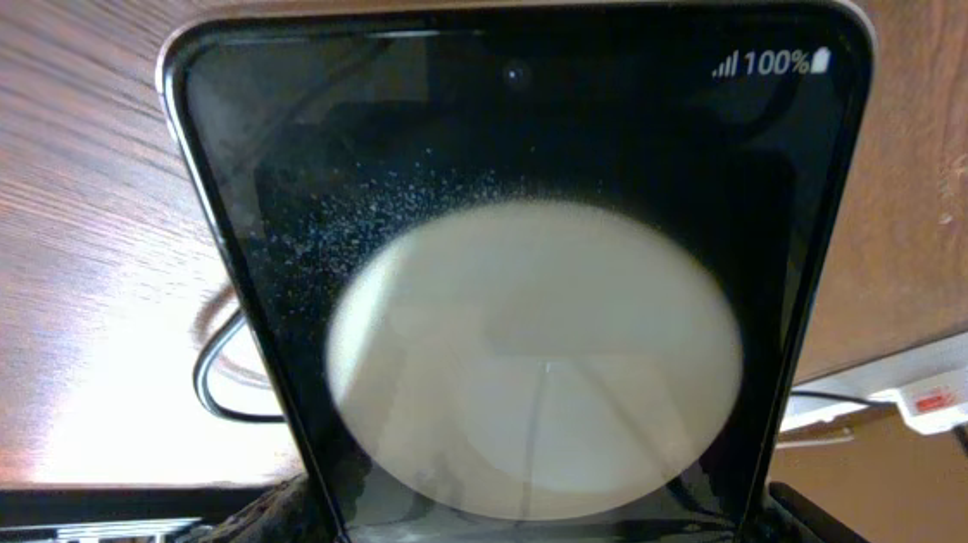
Expressed in the hand's own frame, the displacement to the phone is 0.2 centimeters left, 5.7 centimeters up and 0.8 centimeters back.
